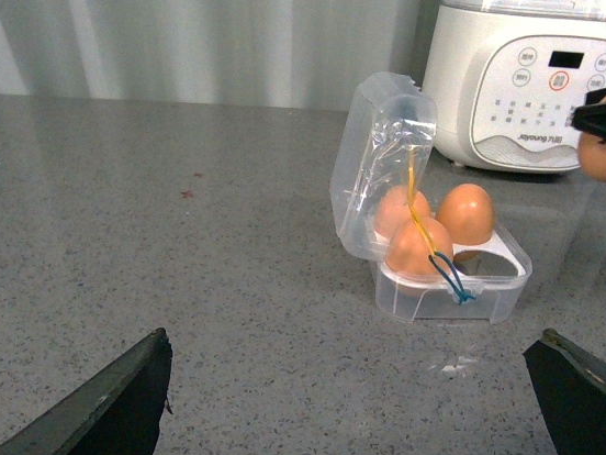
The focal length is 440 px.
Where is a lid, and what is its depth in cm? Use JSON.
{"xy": [392, 120], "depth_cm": 21.7}
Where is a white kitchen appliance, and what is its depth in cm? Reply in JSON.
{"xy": [519, 51], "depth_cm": 41.5}
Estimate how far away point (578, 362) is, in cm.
8.6
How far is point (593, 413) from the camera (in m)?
0.081
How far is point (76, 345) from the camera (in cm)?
24.8
